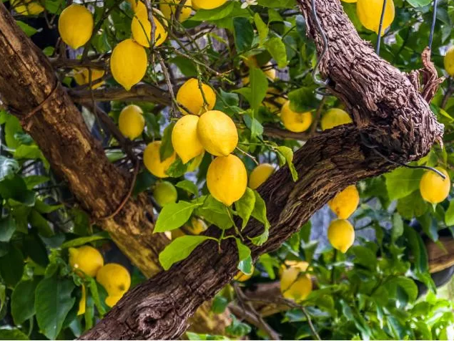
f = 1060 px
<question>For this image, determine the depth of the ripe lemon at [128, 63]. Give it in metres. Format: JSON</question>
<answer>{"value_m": 1.83}</answer>
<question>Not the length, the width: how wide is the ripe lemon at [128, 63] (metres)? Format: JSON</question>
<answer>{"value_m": 0.06}</answer>
